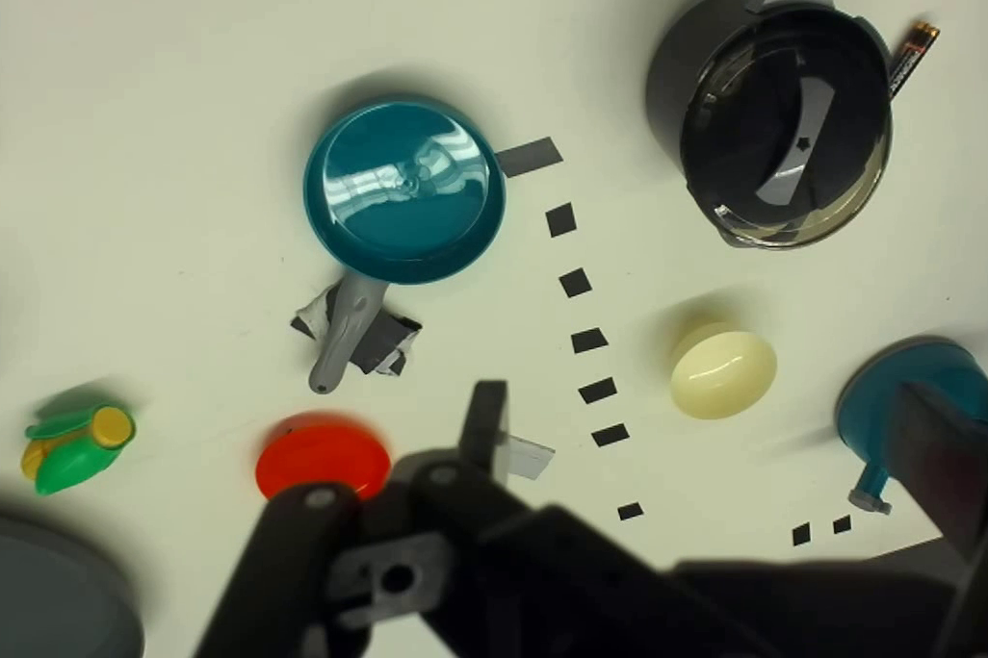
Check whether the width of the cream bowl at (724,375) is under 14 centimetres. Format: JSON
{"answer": true}
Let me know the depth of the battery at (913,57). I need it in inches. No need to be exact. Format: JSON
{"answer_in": 17}
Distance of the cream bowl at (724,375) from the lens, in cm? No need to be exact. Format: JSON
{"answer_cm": 53}
